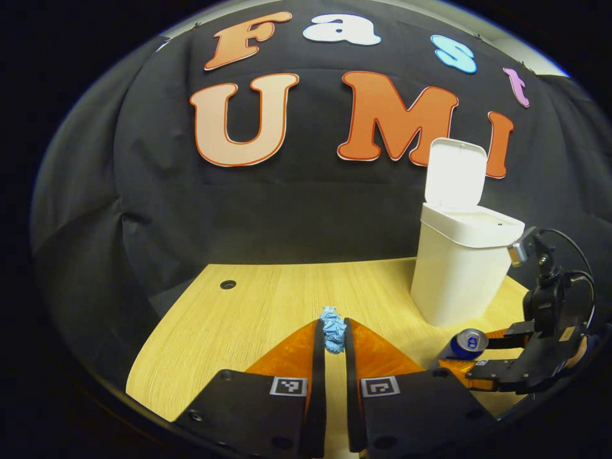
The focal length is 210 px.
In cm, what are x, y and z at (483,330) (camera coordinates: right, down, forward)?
(43.2, 29.1, 30.1)

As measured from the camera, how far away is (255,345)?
37.8 centimetres

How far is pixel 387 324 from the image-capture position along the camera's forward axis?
0.404 metres

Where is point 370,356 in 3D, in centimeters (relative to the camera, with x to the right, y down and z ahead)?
(3.1, 7.3, 8.1)

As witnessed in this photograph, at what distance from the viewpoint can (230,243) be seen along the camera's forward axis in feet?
2.021

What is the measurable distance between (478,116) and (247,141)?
75.4 centimetres

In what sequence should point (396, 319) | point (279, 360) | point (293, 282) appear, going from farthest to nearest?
1. point (293, 282)
2. point (396, 319)
3. point (279, 360)

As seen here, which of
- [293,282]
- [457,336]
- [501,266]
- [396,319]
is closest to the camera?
[457,336]

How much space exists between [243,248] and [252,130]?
396 millimetres

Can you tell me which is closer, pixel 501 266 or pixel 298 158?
pixel 501 266

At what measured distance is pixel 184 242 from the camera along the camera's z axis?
590mm

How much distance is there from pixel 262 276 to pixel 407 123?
67.7 centimetres

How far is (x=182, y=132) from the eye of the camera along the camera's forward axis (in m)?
0.441

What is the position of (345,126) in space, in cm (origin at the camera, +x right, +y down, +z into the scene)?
(9.2, -29.9, 45.2)

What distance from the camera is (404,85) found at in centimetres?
38.4

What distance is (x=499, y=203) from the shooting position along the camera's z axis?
20.51 inches

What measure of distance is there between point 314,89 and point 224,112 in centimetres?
24.0

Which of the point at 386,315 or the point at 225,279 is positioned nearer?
the point at 386,315

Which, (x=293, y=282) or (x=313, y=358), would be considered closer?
(x=313, y=358)

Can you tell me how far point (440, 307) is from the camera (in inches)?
13.73

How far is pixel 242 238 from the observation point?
61.0 cm

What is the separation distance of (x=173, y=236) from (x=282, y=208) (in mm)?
375
